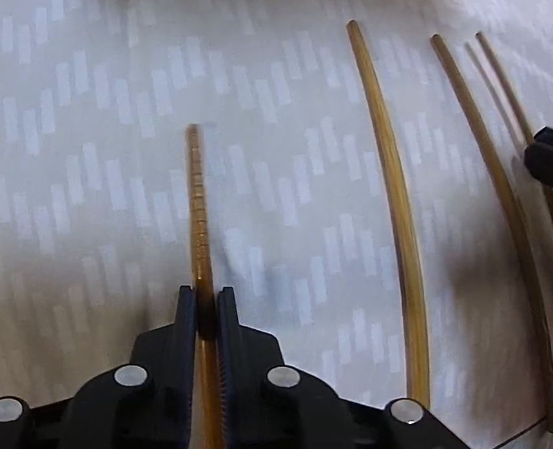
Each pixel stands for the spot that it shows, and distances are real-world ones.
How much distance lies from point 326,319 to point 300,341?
1.2cm

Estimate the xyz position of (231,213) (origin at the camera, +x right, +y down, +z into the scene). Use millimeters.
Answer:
(-15, -4, 131)

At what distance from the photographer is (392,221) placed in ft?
0.47

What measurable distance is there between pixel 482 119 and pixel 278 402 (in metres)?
0.15

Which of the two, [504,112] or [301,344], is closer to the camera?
[301,344]

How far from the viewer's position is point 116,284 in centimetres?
12.2

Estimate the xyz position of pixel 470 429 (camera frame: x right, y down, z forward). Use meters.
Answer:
(0.099, 0.099, 0.158)

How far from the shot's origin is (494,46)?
0.16 meters

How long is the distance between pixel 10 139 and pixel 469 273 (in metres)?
0.19

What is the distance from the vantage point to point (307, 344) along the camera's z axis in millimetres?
137

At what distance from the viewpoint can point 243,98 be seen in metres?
0.13

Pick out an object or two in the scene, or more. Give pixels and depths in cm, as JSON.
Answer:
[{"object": "outer chopsticks", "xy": [504, 192], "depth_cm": 15.9}, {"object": "white patterned cloth", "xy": [13, 140], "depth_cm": 11.3}]

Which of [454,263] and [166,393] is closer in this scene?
[166,393]

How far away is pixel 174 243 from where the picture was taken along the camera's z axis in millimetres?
127

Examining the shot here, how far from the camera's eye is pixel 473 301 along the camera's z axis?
0.15m

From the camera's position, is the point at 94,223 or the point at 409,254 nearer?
the point at 94,223

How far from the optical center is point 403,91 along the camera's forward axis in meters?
0.15

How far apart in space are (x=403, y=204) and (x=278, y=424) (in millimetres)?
99
